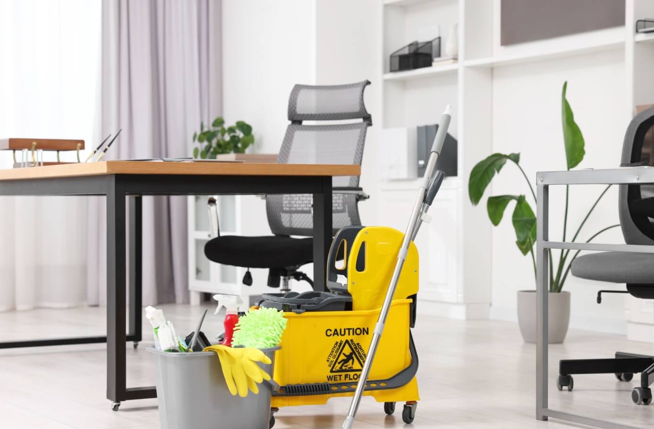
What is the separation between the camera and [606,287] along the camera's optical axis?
4.53 meters

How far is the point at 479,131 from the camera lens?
5.08 m

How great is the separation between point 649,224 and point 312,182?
3.46 feet

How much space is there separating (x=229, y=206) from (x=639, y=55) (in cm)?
250

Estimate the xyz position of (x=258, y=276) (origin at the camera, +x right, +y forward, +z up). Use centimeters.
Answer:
(-40, 548, -36)

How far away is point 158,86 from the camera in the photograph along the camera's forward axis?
19.3ft

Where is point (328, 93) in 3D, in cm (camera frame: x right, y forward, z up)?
(1, 412, 53)

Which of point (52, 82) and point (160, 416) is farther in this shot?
point (52, 82)

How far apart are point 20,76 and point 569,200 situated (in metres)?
3.16

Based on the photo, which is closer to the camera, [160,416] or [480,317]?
[160,416]

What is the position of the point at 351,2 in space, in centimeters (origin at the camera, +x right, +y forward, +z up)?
(14, 543, 121)

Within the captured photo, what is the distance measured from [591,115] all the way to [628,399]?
2048mm

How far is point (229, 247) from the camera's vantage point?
3.75 m

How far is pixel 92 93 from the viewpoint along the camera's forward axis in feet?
18.7

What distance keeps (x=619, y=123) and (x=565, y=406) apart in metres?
2.06

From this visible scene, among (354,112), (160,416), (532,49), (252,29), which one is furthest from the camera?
(252,29)

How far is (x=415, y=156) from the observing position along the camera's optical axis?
17.0 ft

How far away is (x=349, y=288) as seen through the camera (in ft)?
8.05

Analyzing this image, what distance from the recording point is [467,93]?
503 centimetres

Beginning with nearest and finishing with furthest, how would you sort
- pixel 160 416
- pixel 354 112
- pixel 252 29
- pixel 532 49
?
pixel 160 416
pixel 354 112
pixel 532 49
pixel 252 29

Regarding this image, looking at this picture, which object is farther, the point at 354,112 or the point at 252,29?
the point at 252,29

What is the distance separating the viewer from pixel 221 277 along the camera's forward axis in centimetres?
557

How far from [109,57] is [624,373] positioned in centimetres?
373
